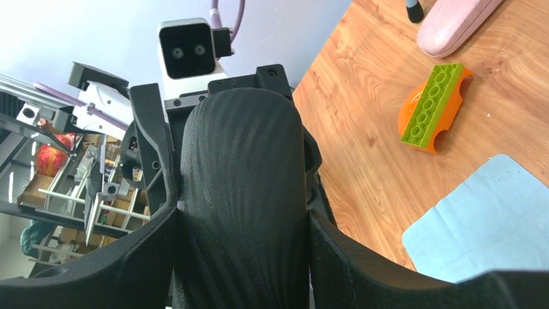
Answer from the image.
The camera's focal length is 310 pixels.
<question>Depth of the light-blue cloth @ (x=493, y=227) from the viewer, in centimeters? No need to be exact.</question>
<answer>Approximately 28 cm.</answer>
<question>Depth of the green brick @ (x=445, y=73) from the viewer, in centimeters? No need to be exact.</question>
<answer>Approximately 34 cm.</answer>
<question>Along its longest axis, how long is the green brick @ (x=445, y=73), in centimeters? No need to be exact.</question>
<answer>Approximately 10 cm.</answer>
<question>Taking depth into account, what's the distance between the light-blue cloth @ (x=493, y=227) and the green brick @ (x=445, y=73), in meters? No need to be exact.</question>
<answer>Approximately 0.17 m.</answer>
